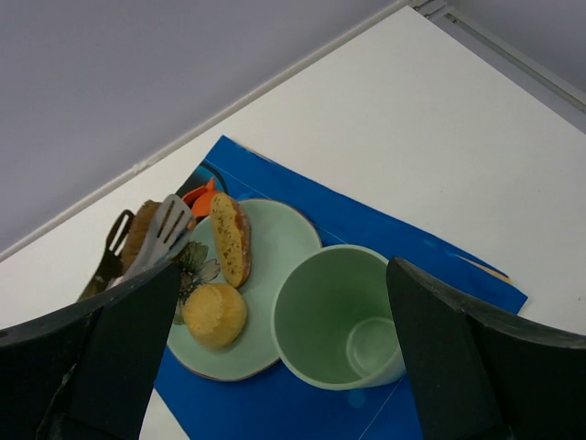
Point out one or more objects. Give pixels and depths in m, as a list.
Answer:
- green cup [311, 302]: 0.263 m

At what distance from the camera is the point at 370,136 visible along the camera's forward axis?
1.408ft

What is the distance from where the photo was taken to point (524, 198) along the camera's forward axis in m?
0.33

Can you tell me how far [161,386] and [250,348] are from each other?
11.2cm

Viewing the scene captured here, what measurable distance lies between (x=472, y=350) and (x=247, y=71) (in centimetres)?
54.2

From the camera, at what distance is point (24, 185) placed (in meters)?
0.55

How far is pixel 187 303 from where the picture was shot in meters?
0.36

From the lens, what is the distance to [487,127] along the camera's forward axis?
14.80 inches

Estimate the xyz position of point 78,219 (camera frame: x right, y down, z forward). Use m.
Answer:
(-0.348, -0.005, 0.576)

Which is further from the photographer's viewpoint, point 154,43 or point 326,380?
point 154,43

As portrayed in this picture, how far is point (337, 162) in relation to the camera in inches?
16.92

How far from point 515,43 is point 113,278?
527 mm

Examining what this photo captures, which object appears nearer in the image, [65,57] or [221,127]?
[65,57]

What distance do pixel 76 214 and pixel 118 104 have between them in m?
0.21

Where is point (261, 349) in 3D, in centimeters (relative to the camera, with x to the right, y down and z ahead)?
(-3.2, 12.1, 34.4)

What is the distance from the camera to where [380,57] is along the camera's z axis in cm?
48.4

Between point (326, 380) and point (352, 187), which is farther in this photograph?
point (352, 187)

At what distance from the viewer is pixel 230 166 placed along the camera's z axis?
1.613 ft
